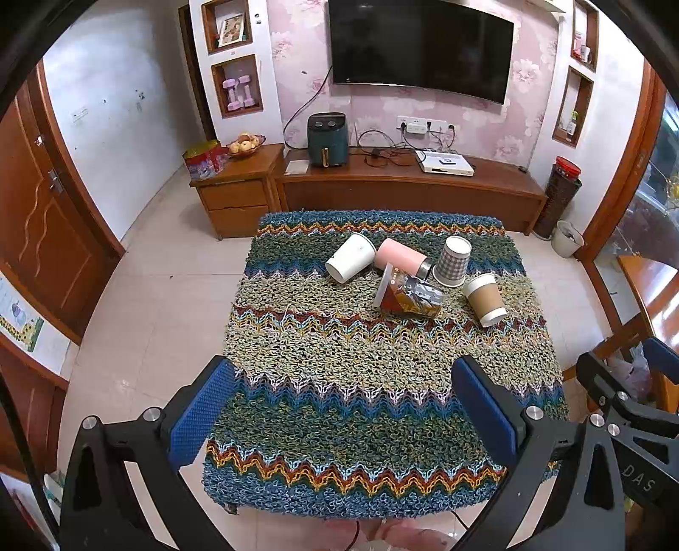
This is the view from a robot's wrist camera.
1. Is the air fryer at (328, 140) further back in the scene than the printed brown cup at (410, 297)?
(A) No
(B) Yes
B
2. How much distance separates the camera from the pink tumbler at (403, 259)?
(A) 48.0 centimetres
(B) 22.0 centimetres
A
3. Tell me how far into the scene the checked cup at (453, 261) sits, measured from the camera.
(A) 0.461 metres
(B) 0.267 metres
A
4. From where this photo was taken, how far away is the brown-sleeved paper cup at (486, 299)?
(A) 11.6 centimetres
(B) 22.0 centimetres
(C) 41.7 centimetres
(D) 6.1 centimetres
C
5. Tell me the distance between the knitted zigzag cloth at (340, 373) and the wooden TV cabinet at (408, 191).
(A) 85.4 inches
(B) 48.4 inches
B
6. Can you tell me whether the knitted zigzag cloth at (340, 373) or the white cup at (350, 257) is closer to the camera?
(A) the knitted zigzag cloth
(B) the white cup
A
